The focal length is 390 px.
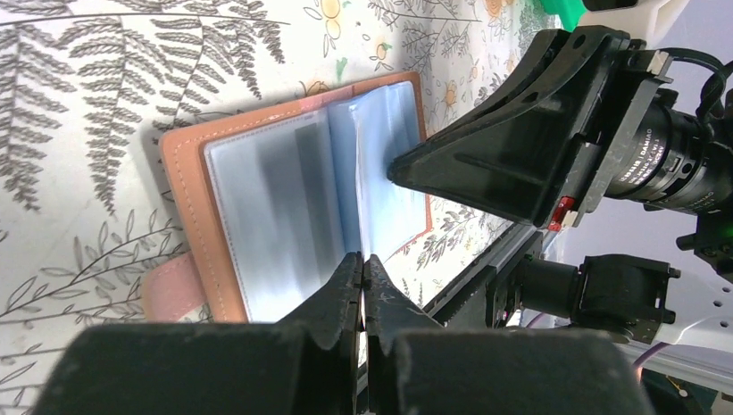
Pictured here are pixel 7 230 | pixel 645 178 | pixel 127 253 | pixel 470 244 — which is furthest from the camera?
pixel 470 244

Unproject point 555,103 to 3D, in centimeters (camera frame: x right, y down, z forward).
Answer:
(9.3, -5.1, 18.8)

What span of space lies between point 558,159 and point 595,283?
27.3 centimetres

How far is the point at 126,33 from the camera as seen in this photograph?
0.111 meters

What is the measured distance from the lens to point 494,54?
13.46 inches

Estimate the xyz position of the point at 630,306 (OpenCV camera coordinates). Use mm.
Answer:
(258, 97, 369)

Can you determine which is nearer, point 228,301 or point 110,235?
point 110,235

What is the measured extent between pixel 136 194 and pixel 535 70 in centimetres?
19.8

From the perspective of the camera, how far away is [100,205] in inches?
4.36

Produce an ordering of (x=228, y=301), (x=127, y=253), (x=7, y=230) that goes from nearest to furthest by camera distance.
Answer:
(x=7, y=230) → (x=127, y=253) → (x=228, y=301)

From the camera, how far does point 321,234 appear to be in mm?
188

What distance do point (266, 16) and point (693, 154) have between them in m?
0.228

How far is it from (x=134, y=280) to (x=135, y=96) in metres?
0.057

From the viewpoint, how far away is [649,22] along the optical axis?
7.74 inches

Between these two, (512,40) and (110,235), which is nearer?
(110,235)

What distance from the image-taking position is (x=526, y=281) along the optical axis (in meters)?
0.449

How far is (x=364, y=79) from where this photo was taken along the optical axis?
0.660 ft

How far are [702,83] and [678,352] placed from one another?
42.5cm

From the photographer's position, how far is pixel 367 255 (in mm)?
209

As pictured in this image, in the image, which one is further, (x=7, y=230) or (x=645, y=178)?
(x=645, y=178)

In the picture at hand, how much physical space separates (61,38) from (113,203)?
0.148 feet

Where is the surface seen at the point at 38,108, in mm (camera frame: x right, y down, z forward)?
(-84, -25, 97)

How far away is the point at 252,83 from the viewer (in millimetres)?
147
